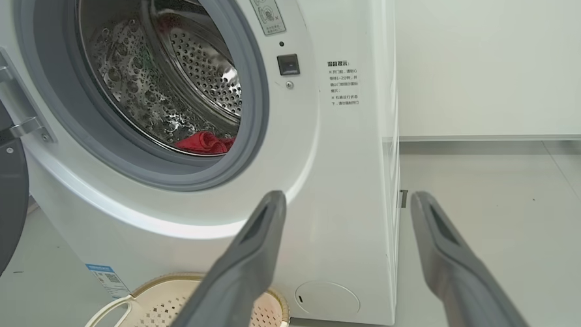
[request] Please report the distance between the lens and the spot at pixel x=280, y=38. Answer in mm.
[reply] About 314 millimetres from the camera.
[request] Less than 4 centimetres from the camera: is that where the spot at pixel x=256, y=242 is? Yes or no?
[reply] no
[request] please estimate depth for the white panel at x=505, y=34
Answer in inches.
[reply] Roughly 27.1 inches.
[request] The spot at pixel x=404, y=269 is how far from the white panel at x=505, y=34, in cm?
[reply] My estimate is 58.5 centimetres.
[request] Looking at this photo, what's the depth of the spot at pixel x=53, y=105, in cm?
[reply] Roughly 44.8 centimetres from the viewpoint.
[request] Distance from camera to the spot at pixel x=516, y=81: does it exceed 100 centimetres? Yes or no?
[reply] no
